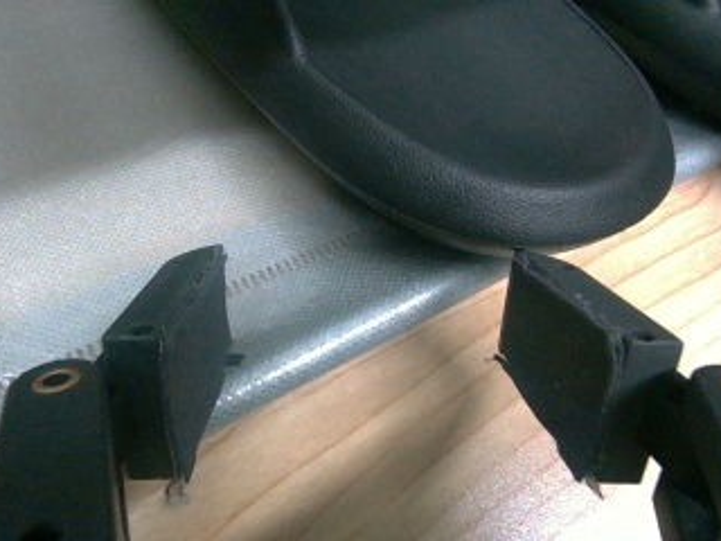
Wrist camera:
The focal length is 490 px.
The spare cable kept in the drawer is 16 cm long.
Q1. Please compare the surface at column 422, row 503 and the grey mat at column 14, row 170 and say which is nearer to the camera. Reply in plain English.
A1. Looking at the surface at column 422, row 503 and the grey mat at column 14, row 170, the camera sits closer to the surface at column 422, row 503.

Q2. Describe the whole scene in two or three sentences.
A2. A black, rounded object with a leathery texture sits at the top of the view, over a silvery-grey sheet with a line of stitching near its edge. Beneath the sheet is a light wood-grain surface. Two dark gripper fingers reach in from the left and right sides.

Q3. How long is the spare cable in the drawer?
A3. 16 cm

Q4. I want to know how far the surface at column 215, row 449 is from the camera. In mm, please. Reply in plain English.
A4. In this image, the depth of the surface at column 215, row 449 is roughly 97 mm.

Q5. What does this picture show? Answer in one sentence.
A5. It shows a close-up from a gripper camera of a smooth black padded-looking object and a stitched grey sheet over pale wood.

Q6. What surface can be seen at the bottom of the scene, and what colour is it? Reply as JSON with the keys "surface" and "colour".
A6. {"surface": "wood grain", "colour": "light brown"}

